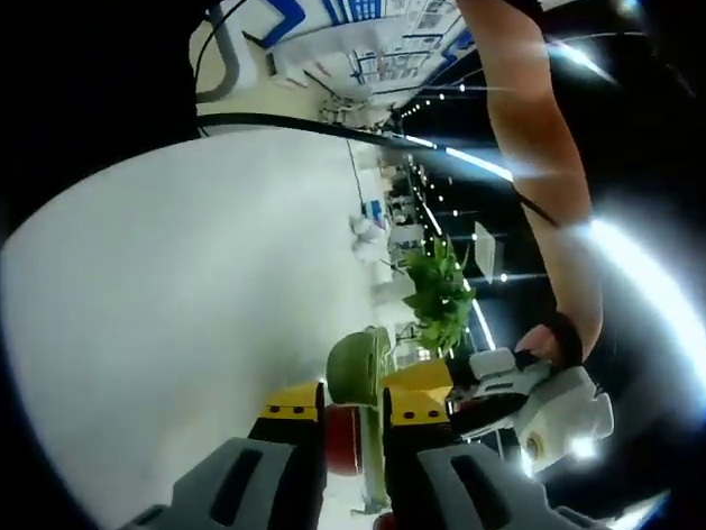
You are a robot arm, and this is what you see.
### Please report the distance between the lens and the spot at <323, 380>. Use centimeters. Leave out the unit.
23.7

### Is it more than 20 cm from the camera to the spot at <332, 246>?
yes

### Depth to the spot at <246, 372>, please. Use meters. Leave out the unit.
0.124

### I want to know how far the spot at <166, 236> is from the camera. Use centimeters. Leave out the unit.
8.3

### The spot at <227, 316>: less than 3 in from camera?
no

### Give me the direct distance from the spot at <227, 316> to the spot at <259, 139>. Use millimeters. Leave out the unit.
147

